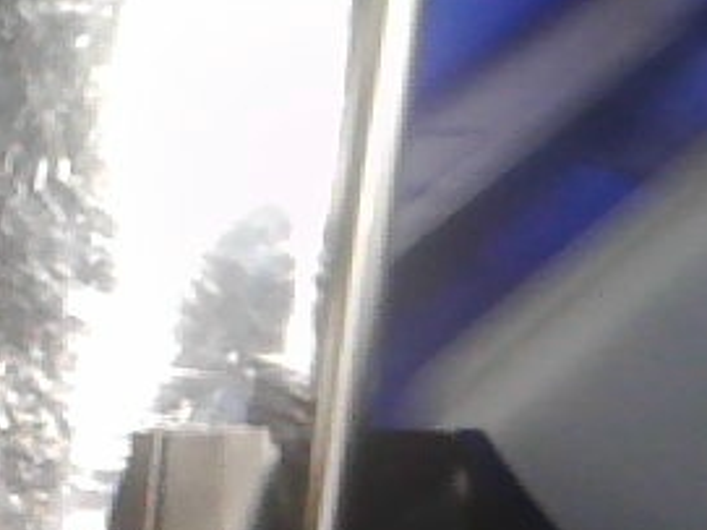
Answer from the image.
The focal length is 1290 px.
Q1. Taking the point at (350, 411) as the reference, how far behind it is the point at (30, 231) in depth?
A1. 1.1 inches.

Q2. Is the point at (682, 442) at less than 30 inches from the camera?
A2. Yes.

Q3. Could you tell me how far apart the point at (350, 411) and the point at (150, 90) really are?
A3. 1.6 inches.

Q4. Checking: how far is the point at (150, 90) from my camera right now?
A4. 4.9 inches.

